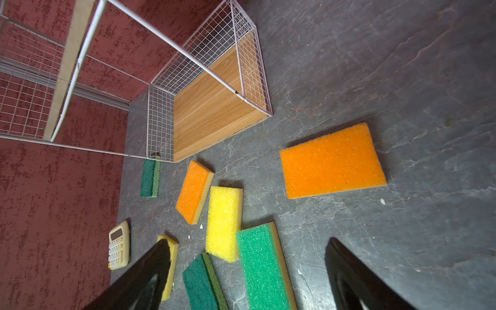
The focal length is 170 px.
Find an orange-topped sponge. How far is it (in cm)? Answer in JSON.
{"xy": [333, 164], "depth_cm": 22.0}
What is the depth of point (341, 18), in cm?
26.1
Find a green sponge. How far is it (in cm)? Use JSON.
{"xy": [204, 291], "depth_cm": 31.8}
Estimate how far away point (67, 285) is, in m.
0.587
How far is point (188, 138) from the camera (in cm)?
43.7
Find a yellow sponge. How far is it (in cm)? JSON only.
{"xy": [226, 197], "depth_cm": 31.9}
